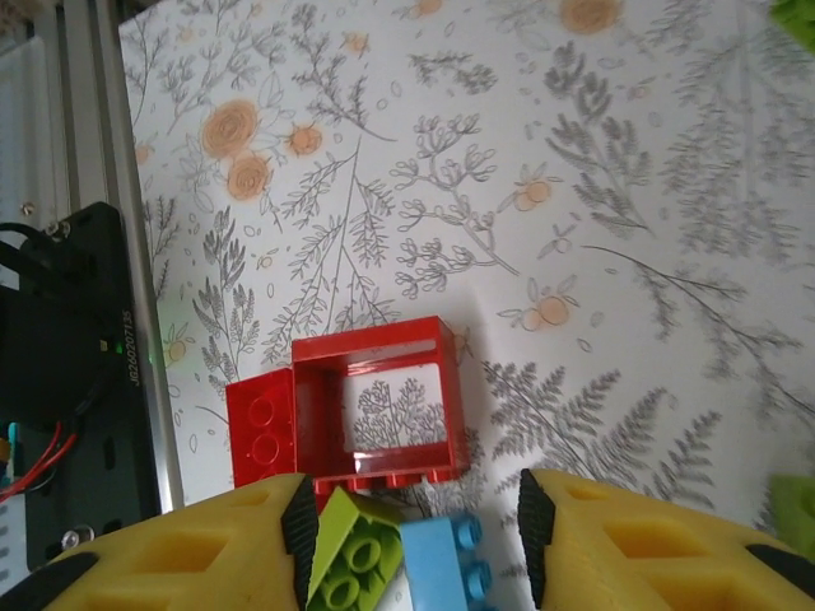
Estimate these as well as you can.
Which way in the onboard image, up or down, gets the tool pointing at the light blue brick at pixel x=441, y=565? Answer: down
To aim at the tilted lime brick at pixel x=357, y=559, where should the TCP go, across and up or down? Answer: left by 2 centimeters, down by 9 centimeters
Work out how far the tilted lime brick at pixel x=357, y=559 is from the camera's viewpoint. Answer: 19 centimeters
Going 1.9 centimeters along the direction the fingers point: short of the light blue brick at pixel x=441, y=565 still? Answer: yep
Fingertips: closer than 8 centimeters to the red frame brick at pixel x=373, y=348? Answer: nope
